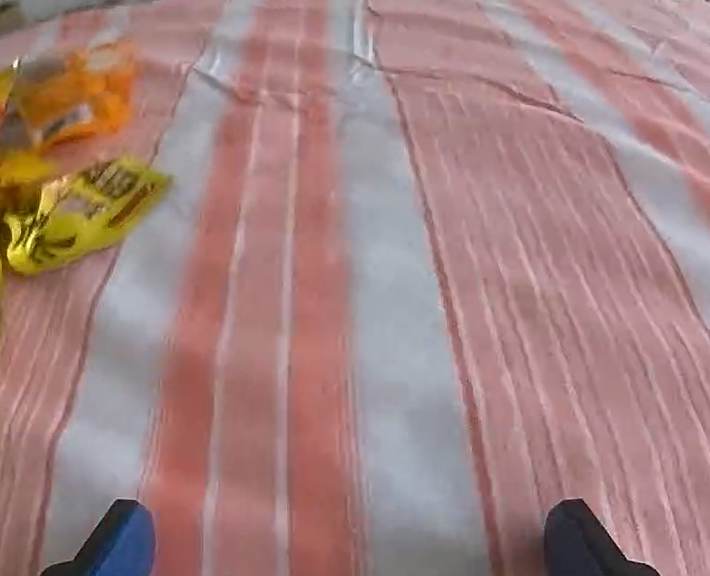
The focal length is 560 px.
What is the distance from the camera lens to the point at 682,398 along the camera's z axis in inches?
5.70

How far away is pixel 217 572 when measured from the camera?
11.8cm

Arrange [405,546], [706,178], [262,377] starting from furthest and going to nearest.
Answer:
[706,178] > [262,377] > [405,546]

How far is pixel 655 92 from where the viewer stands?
282 mm

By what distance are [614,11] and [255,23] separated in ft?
0.897

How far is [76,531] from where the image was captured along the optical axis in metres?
0.125

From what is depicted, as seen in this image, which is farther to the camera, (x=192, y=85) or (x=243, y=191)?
(x=192, y=85)

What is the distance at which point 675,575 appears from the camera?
0.355 ft

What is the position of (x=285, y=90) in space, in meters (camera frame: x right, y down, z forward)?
(-0.036, -0.105, 0.281)

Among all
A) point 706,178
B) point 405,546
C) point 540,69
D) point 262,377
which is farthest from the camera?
point 540,69

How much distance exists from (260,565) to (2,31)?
3150 millimetres

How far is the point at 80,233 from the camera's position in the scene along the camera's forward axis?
0.648ft

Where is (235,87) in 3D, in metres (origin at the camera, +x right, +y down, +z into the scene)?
(-0.064, -0.111, 0.288)

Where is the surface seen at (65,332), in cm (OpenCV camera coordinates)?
(-10.0, 1.3, 17.6)

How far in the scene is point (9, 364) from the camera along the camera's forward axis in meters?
0.168

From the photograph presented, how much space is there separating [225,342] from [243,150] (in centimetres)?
11.0

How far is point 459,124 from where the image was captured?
250mm

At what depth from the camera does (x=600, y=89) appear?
0.278 meters

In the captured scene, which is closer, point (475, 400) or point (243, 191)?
point (475, 400)

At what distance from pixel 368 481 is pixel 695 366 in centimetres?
10.9

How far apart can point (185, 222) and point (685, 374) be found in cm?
18.6

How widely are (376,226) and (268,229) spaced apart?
0.131 ft

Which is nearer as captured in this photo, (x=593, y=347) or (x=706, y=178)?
(x=593, y=347)
